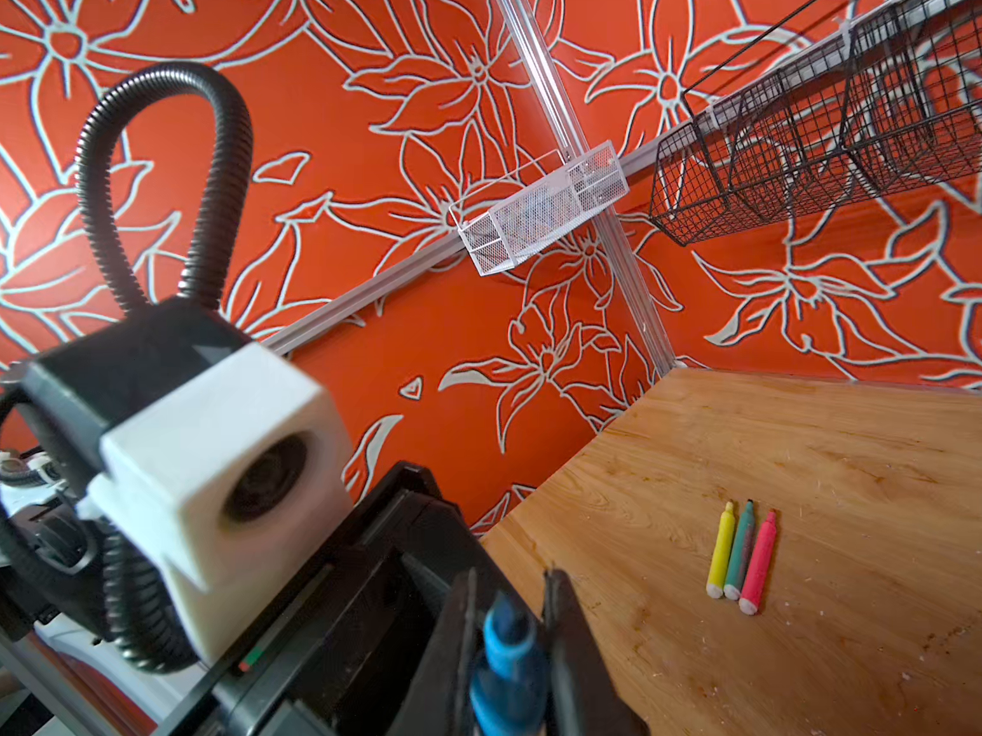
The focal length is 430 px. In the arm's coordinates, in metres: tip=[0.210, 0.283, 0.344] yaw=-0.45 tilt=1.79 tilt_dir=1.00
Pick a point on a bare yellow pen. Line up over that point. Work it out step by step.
Bare yellow pen: pixel (718, 569)
Where the gripper would land: below the picture
Error right in the picture ≈ 0.082 m
Error up in the picture ≈ 0.299 m
Picture right, in the arm's axes = (cos(yaw), sin(yaw)) = (cos(-0.45), sin(-0.45)) = (0.900, -0.435)
Picture up, in the arm's axes = (-sin(yaw), cos(yaw)) = (0.435, 0.900)
Move = error right * picture right + error up * picture up = 0.082 * (0.900, -0.435) + 0.299 * (0.435, 0.900) = (0.204, 0.233) m
New position = tip + move = (0.210, 0.283) + (0.204, 0.233) = (0.414, 0.516) m
Length of the move = sqrt(0.204^2 + 0.233^2) = 0.310 m
Lined up already (within 0.02 m)? 0.310 >= 0.02, so no
